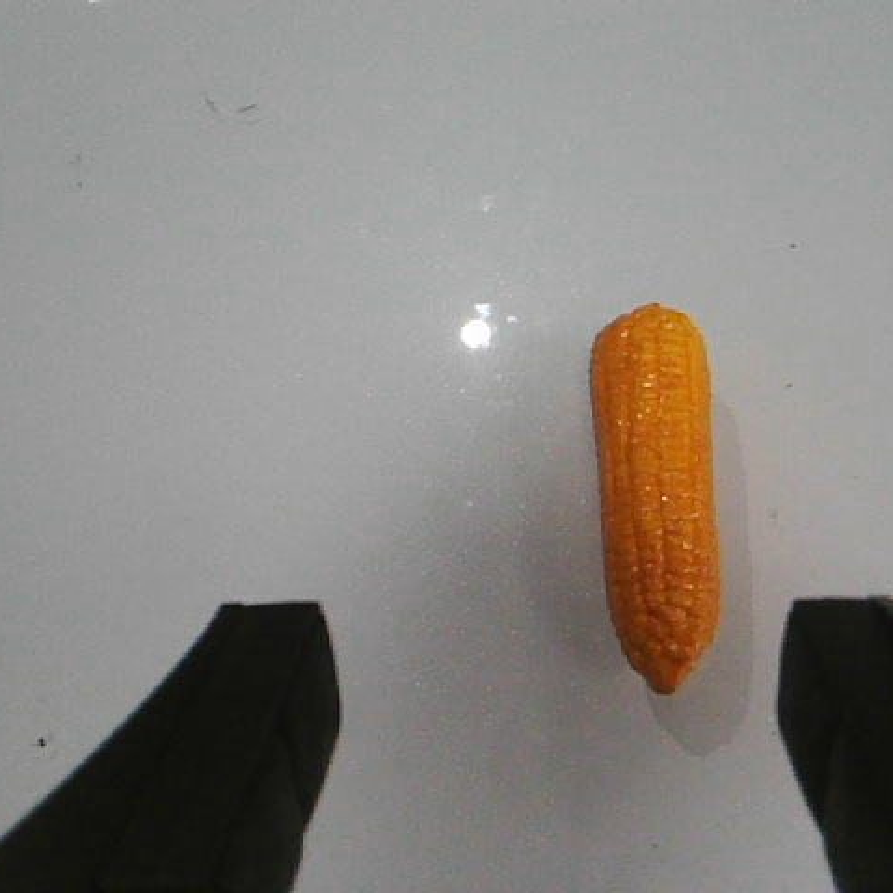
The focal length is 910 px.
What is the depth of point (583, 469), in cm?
35.8
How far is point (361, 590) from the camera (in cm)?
35.3
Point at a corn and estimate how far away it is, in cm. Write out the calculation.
Location: (650, 380)
Edges: (646, 306), (666, 692)
Size in pixels = sqrt((666 - 646)**2 + (692 - 306)**2) = 387 px
Actual size ~ 13.4 cm
Depth = focal length * actual size / size in pixels = 910 * 13.4 / 387 = 31.5 cm
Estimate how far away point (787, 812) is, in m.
0.30
